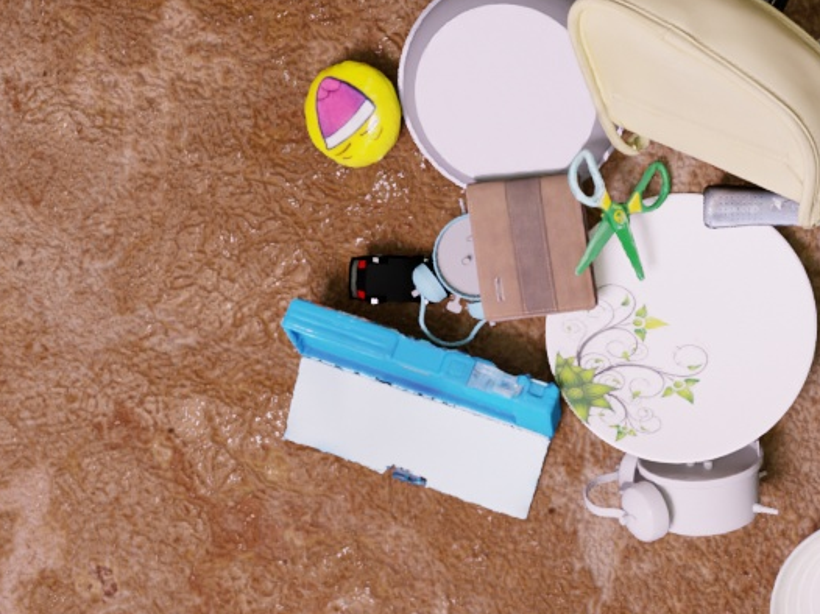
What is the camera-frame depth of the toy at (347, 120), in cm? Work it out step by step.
Opposite edges: (352, 60), (352, 167)
True span across the line of sight ≈ 9.4 cm
Apparent span = 167 − 60 = 107 px
Focal length ≈ 1430 px
Distance = focal length × true span ÷ apparent span = 1430 × 9.4 ÷ 107 = 125.6 cm
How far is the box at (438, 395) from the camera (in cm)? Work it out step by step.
Opposite edges: (282, 327), (559, 420)
True span across the line of sight ≈ 25.9 cm
Apparent span = √((559 − 282)² + (420 − 327)²) = 292 px
Distance = focal length × true span ÷ apparent span = 1430 × 25.9 ÷ 292 = 126.8 cm
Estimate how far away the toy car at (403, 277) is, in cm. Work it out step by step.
Opposite edges: (348, 289), (448, 289)
True span across the line of sight ≈ 8.9 cm
Apparent span = 448 − 348 = 100 px
Distance = focal length × true span ÷ apparent span = 1430 × 8.9 ÷ 100 = 127.3 cm
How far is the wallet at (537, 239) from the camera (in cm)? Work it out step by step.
Opposite edges: (519, 177), (541, 316)
True span across the line of sight ≈ 11.8 cm
Apparent span = √((541 − 519)² + (316 − 177)²) = 141 px
Distance = focal length × true span ÷ apparent span = 1430 × 11.8 ÷ 141 = 119.7 cm
